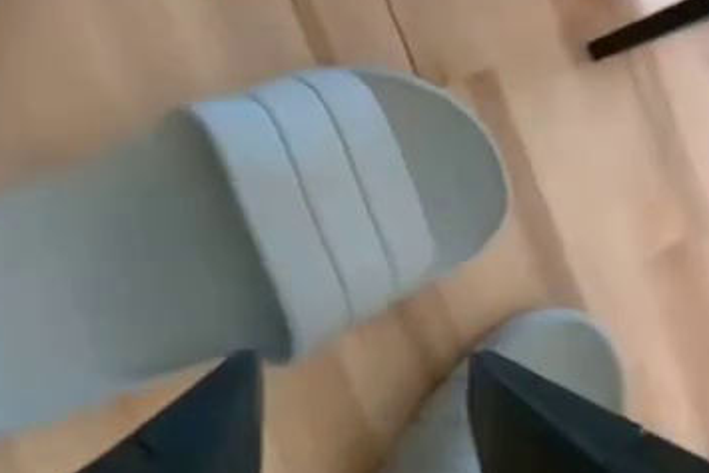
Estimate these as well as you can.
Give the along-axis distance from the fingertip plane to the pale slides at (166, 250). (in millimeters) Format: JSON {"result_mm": 145}
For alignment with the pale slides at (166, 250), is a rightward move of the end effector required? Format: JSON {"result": false}
